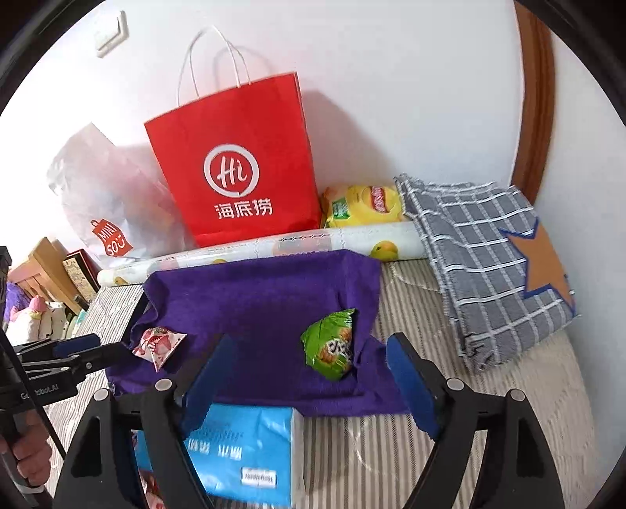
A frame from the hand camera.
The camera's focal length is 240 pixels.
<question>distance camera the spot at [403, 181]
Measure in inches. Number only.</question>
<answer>12.8</answer>
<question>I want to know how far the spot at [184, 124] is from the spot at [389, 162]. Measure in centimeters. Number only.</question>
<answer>34.9</answer>
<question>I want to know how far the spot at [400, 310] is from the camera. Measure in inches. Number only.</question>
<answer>11.5</answer>
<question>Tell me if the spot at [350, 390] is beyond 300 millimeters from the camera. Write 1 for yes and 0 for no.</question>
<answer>0</answer>
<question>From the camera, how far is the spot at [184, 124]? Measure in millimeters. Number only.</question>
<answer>246</answer>
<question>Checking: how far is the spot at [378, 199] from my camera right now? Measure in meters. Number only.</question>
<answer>0.398</answer>
